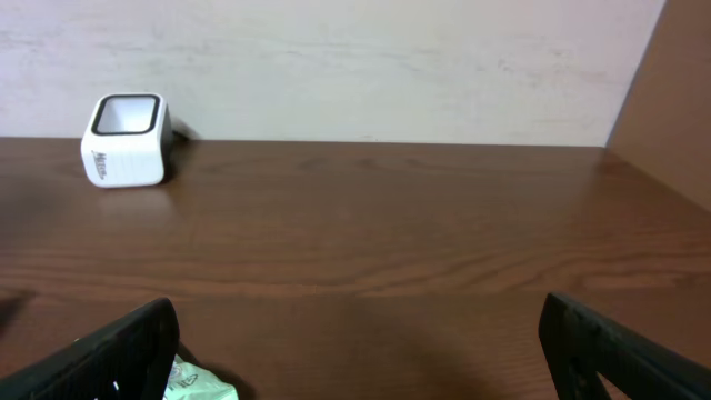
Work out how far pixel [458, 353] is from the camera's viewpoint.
Approx. 28.1 centimeters
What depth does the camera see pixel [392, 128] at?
Approx. 61.3 centimeters
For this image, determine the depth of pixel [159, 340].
Approx. 8.5 centimeters
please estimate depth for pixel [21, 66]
Approx. 51.3 centimeters
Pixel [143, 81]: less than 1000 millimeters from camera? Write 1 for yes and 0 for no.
1
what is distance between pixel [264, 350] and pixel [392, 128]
Approx. 43.4 centimeters
